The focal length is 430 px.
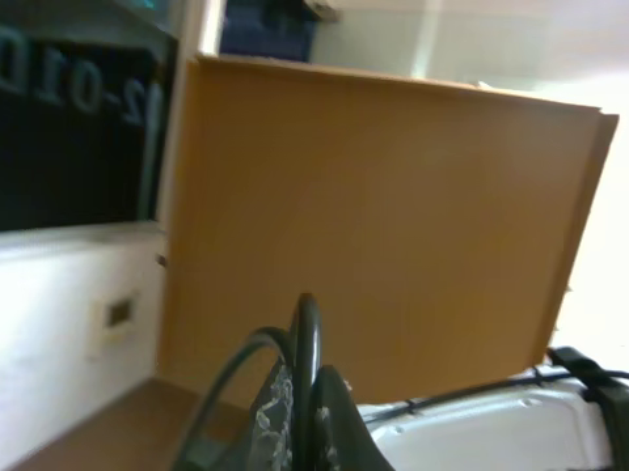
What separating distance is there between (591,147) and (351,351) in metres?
0.614

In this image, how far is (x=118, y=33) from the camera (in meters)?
0.802

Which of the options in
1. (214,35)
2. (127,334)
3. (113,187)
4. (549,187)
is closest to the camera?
(549,187)

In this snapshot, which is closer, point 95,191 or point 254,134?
point 95,191

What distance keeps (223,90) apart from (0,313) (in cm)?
60.5

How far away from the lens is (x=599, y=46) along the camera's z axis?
1746 millimetres

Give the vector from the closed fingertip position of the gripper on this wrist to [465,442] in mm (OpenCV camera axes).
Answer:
(109, 114, 207)

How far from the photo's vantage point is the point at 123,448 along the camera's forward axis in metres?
0.808

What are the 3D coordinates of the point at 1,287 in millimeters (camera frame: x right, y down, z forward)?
(-468, 77, 628)

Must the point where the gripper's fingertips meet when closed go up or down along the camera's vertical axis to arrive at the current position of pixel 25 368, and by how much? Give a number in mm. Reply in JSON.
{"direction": "down", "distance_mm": 187}

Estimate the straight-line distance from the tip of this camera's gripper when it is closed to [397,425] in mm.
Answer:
248

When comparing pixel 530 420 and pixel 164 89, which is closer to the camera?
pixel 530 420

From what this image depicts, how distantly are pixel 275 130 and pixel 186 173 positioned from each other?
0.245 m

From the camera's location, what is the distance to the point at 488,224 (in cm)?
82.8

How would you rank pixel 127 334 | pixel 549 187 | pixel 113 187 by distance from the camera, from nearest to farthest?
pixel 549 187 → pixel 113 187 → pixel 127 334

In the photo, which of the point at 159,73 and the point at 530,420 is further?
the point at 159,73

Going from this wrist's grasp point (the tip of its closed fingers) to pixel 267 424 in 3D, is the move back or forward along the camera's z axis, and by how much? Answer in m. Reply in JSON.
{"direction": "back", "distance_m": 0.029}

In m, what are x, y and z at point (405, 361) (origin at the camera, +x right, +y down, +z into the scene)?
(0.195, 0.270, 0.909)

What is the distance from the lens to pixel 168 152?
3.337 ft

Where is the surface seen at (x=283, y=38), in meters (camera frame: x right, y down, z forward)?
(-0.136, -0.870, 1.872)

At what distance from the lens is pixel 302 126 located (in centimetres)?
90.2

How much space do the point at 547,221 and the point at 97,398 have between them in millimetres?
978

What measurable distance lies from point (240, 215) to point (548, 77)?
1576mm

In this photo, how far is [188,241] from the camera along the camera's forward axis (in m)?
1.020

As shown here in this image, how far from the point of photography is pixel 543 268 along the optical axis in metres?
0.814

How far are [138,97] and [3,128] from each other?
0.307 m

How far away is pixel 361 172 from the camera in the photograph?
2.886 ft
